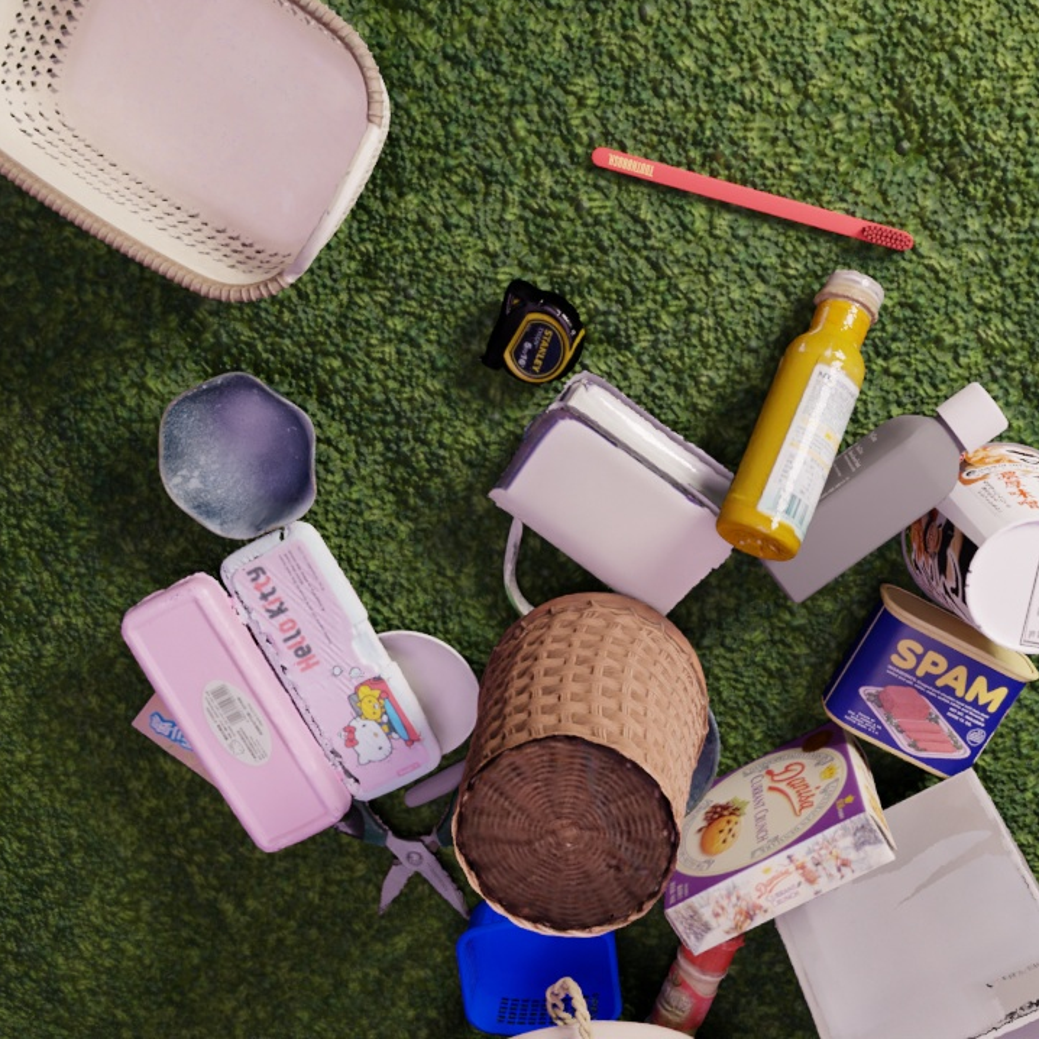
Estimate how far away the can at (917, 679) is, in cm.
90.4
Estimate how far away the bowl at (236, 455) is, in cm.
89.1
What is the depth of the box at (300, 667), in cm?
90.7
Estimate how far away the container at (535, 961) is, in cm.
97.8
